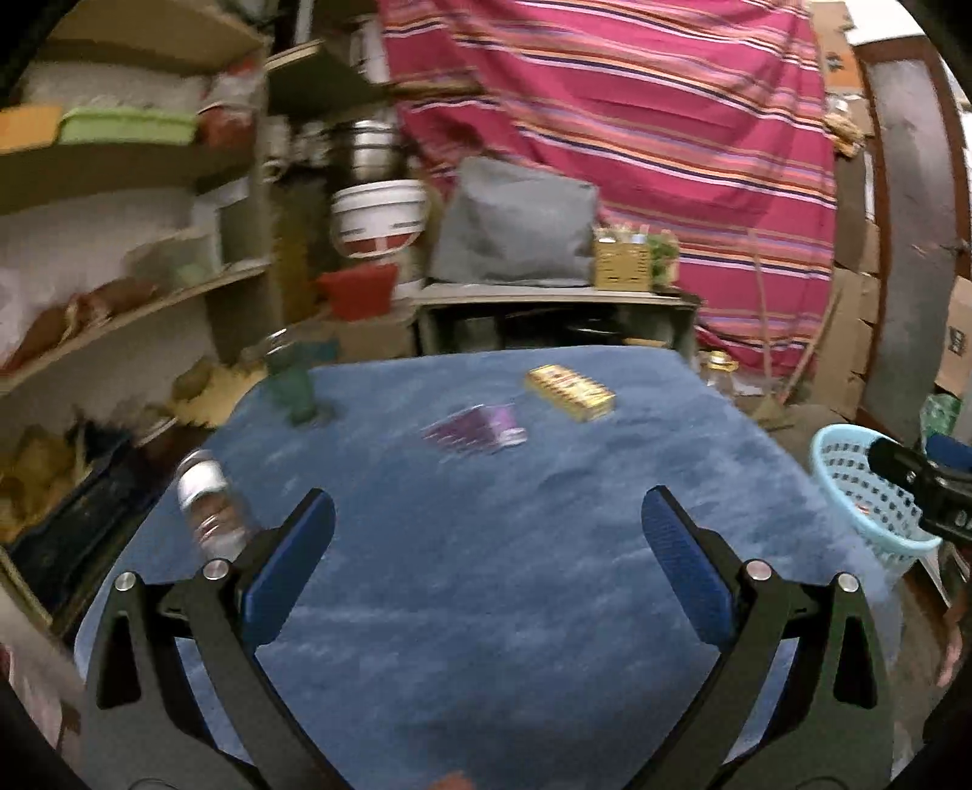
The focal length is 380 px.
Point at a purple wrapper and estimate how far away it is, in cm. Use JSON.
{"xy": [477, 429], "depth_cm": 42.4}
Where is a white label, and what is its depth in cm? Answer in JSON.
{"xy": [203, 481], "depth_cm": 26.6}
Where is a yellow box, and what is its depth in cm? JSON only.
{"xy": [570, 394], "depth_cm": 45.9}
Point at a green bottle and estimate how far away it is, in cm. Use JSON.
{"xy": [295, 383], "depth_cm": 41.3}
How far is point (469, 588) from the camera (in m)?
0.24
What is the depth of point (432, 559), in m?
0.26
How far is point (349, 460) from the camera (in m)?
0.39
